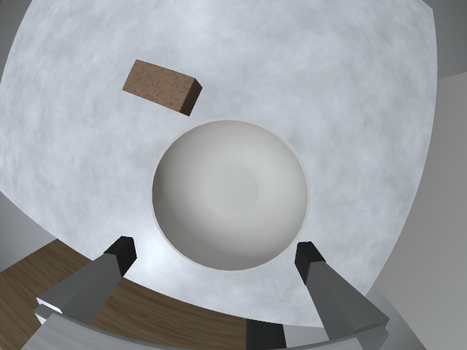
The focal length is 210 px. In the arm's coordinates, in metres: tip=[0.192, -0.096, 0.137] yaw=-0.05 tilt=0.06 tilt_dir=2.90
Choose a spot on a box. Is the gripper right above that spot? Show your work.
Box: at (163, 87)
Going straight down, the gripper lands at: (229, 196)
Error right in the picture ≈ -0.067 m
Error up in the picture ≈ 0.120 m
Picture right, in the arm's axes = (cos(yaw), sin(yaw)) = (cos(-0.05), sin(-0.05)) = (0.999, -0.050)
Picture up, in the arm's axes = (-sin(yaw), cos(yaw)) = (0.050, 0.999)
Move = error right × picture right + error up × picture up = -0.067 × (0.999, -0.050) + 0.120 × (0.050, 0.999) = (-0.061, 0.123) m
Goal = tip + move = (0.192, -0.096) + (-0.061, 0.123) = (0.131, 0.027) m
Length of the move = √((-0.061)² + 0.123²) = 0.137 m
Lined up (within 0.02 m)? 0.137 ≥ 0.02, so no
